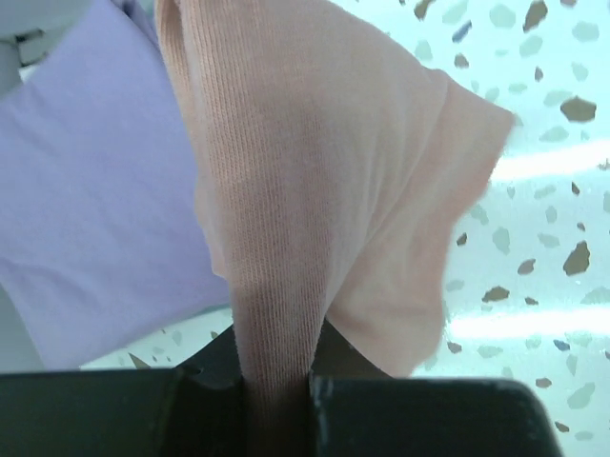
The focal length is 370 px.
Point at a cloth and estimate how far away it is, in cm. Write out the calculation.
Pixel: (105, 254)
Edges: (46, 58), (134, 339)
Apparent size = √((134 − 46)² + (339 − 58)²) = 294 px
True size ≈ 21.8 cm
Distance = focal length × true size ÷ apparent size = 370 × 21.8 ÷ 294 = 27.4 cm
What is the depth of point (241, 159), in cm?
7.5
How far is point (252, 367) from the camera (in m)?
0.07
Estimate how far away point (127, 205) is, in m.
0.27
